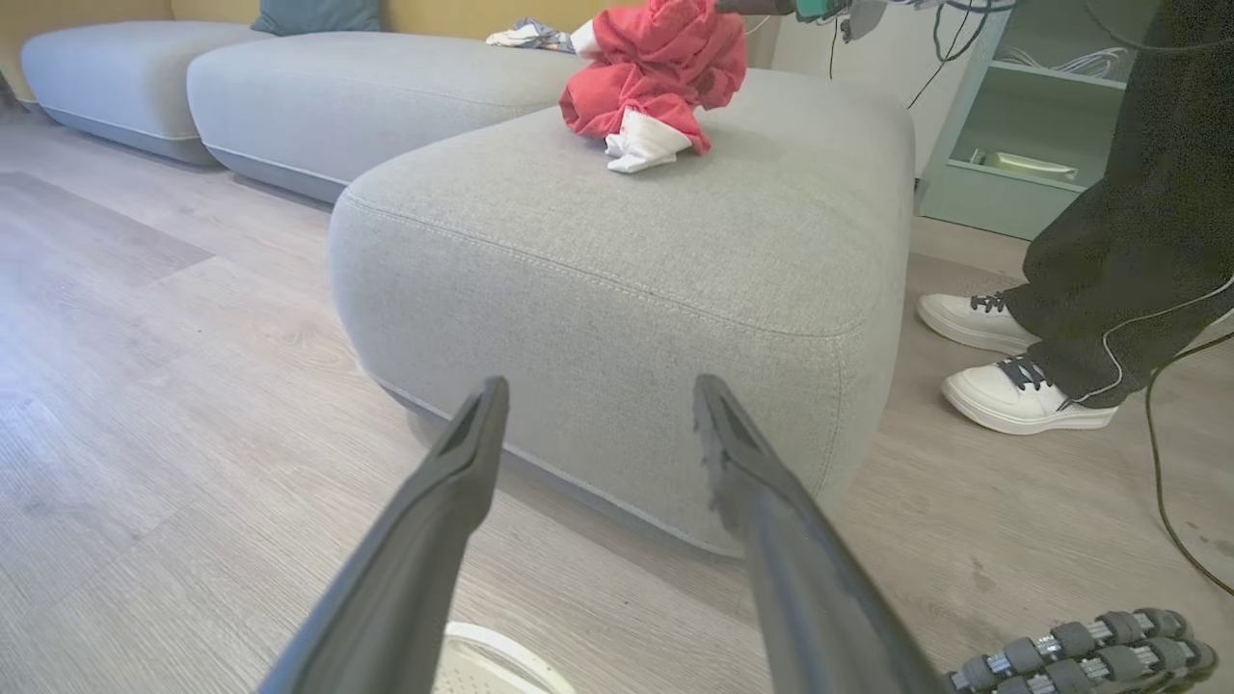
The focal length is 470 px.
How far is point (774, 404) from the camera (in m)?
0.319
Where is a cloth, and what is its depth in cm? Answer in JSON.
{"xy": [1129, 263], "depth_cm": 56.2}
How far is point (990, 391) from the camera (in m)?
0.692
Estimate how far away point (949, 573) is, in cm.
52.1
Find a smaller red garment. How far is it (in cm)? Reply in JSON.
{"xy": [670, 68], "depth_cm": 43.6}
